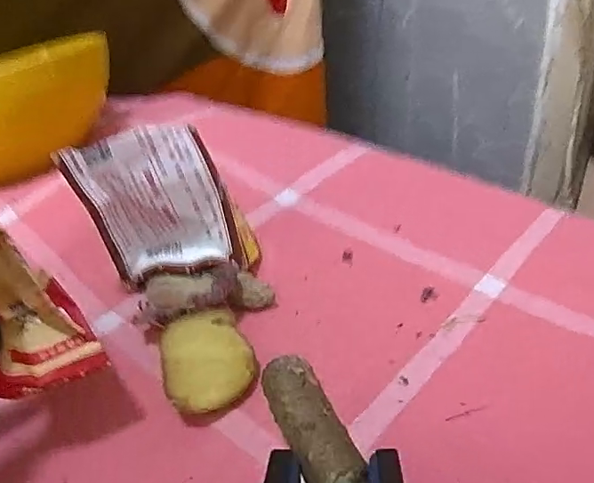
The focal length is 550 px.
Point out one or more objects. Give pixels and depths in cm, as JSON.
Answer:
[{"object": "brown root stub", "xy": [317, 431], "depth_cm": 10.9}]

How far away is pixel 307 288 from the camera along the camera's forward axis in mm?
201

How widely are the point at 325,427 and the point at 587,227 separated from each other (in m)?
0.170

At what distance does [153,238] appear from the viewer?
7.84 inches

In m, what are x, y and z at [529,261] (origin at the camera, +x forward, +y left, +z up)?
(0.202, -0.091, -0.006)

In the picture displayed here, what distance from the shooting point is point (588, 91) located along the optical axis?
54.8 centimetres

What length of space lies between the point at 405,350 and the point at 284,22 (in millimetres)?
398

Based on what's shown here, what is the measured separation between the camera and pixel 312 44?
501mm

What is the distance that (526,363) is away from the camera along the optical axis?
15.9cm

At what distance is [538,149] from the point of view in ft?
1.947

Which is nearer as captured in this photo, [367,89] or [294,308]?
[294,308]

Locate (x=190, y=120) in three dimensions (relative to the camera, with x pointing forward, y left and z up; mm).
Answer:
(321, 64, 74)

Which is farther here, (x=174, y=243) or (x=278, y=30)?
(x=278, y=30)

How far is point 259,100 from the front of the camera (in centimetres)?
50.7

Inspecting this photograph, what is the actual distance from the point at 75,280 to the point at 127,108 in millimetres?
171

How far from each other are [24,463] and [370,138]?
2.101 ft

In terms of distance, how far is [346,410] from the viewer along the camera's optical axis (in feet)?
0.507
